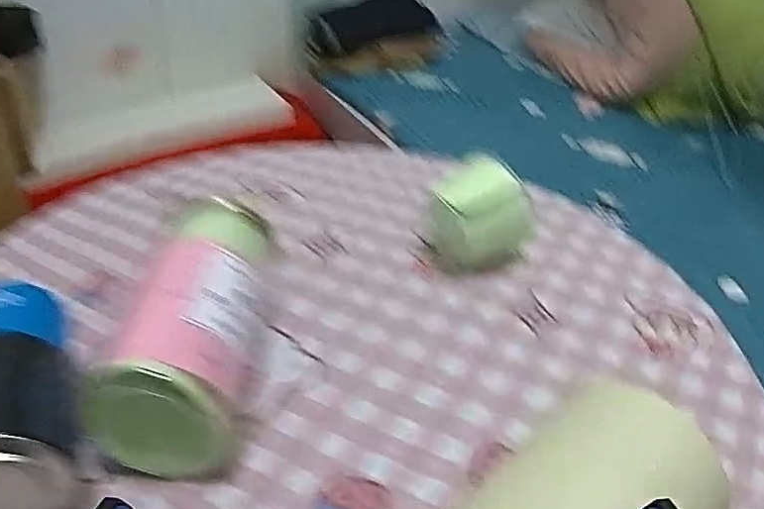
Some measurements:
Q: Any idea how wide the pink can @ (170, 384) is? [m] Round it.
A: 0.06 meters
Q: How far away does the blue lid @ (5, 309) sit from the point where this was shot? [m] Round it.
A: 0.26 meters
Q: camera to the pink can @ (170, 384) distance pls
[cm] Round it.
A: 23 centimeters
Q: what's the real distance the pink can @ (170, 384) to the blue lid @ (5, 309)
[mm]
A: 112 millimeters
